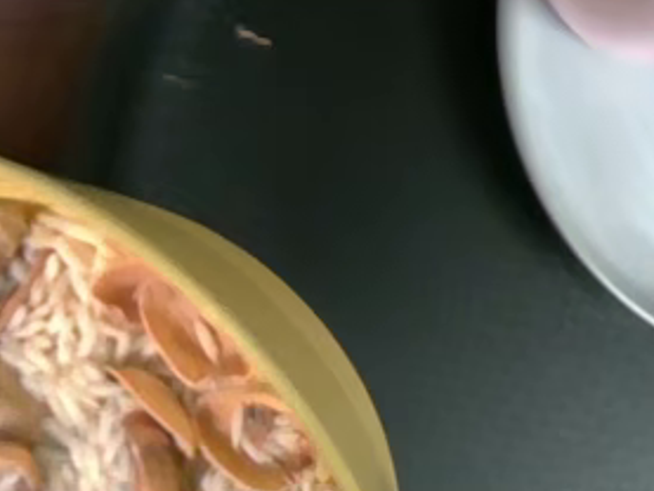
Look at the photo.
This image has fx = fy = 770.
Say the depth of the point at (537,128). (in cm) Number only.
21.3

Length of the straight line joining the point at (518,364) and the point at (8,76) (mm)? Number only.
166

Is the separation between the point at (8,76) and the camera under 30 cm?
yep

